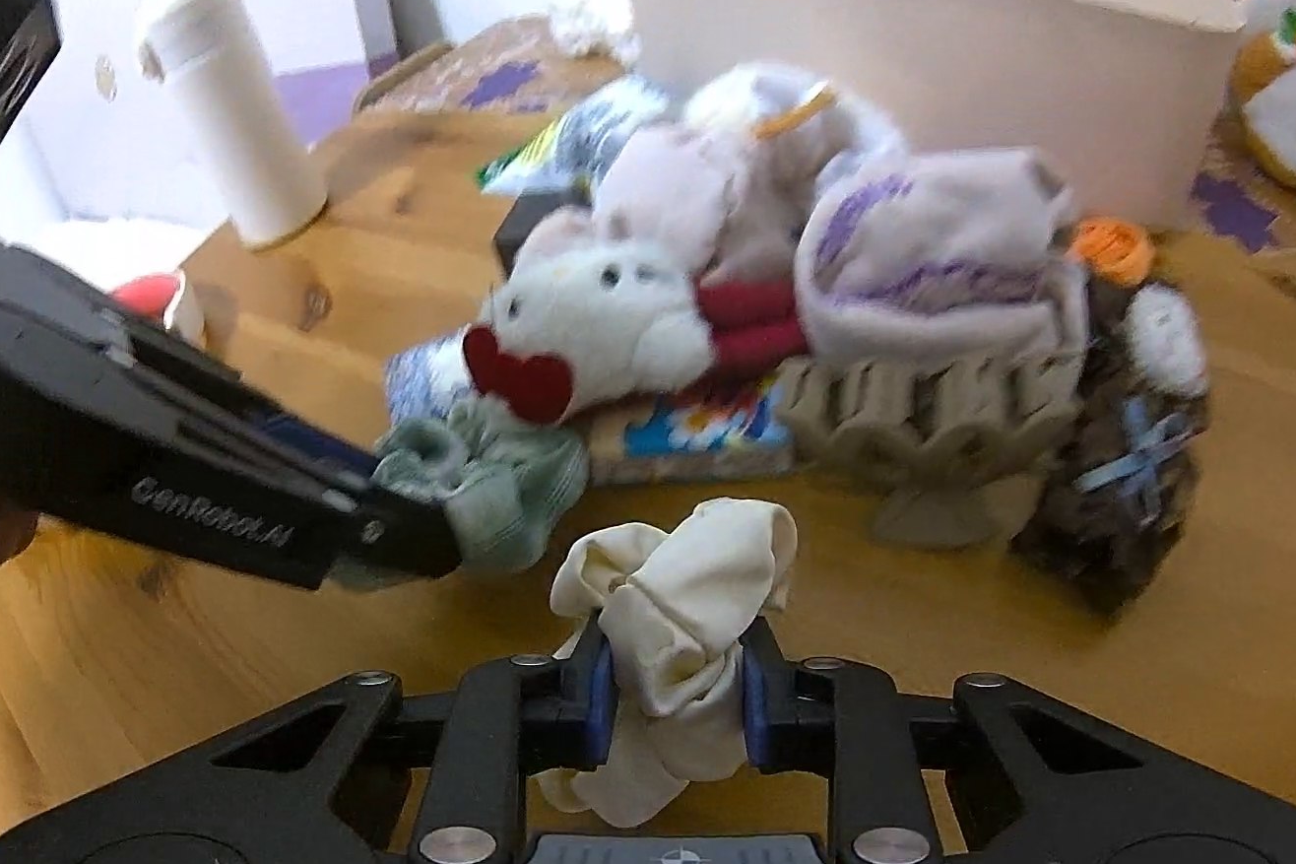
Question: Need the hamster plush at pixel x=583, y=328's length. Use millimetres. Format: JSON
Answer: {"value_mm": 71}

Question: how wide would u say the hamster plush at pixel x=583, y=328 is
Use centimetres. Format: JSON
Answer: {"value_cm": 4.8}

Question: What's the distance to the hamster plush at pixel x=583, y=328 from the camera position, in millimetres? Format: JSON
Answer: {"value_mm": 203}

